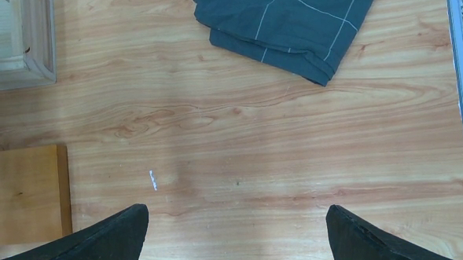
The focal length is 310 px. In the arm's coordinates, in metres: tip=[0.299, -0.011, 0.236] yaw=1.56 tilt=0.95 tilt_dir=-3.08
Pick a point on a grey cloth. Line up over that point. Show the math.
Grey cloth: at (297, 30)
Going straight down, the gripper lands at: (262, 204)
Gap right in the picture: about 0.042 m
Gap up in the picture: about 0.196 m
Picture right, in the arm's axes = (cos(yaw), sin(yaw)) = (cos(1.56), sin(1.56)) = (0.011, 1.000)
Picture up, in the arm's axes = (-sin(yaw), cos(yaw)) = (-1.000, 0.011)
Move = gap right * picture right + gap up * picture up = 0.042 * (0.011, 1.000) + 0.196 * (-1.000, 0.011) = (-0.196, 0.044) m
Target = tip + move = (0.299, -0.011) + (-0.196, 0.044) = (0.103, 0.033) m
Length of the move = sqrt((-0.196)^2 + 0.044^2) = 0.201 m
Lined up to begin with (within 0.02 m)? 0.201 >= 0.02, so no
